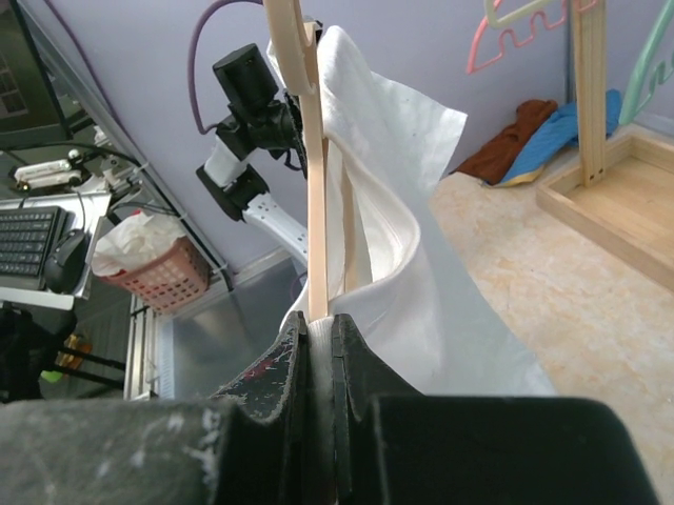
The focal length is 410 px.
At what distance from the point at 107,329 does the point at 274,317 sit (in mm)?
1903

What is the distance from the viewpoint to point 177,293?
102.4 cm

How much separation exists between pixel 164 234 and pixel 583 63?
35.80 inches

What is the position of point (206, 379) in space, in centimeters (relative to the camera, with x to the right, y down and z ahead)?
(-27.4, 26.0, 86.6)

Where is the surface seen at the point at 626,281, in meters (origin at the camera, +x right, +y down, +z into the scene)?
(0.483, 0.042, 0.681)

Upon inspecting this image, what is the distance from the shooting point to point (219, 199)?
79.3 centimetres

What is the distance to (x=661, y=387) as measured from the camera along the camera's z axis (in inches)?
22.07

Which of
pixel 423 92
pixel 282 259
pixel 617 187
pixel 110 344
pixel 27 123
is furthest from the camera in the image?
pixel 110 344

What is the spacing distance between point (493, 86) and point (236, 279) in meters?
0.793

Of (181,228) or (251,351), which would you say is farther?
(181,228)

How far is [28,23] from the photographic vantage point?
0.635 m

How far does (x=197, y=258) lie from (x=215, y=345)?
0.246 metres

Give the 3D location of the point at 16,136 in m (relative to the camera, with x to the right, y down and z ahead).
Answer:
(-0.498, -0.186, 0.633)

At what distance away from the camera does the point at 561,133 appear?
0.886 m

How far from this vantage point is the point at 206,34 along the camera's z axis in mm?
743

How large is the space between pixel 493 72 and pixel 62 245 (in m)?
0.959

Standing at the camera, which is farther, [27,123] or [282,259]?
[282,259]

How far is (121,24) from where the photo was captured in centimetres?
69.9

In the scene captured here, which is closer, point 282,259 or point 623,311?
point 623,311

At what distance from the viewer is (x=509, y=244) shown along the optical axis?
2.703 ft

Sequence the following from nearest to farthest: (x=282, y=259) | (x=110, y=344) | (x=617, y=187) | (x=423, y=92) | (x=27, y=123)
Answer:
(x=27, y=123)
(x=617, y=187)
(x=423, y=92)
(x=282, y=259)
(x=110, y=344)

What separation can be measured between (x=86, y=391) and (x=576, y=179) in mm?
2183

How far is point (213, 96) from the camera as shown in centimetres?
80.6
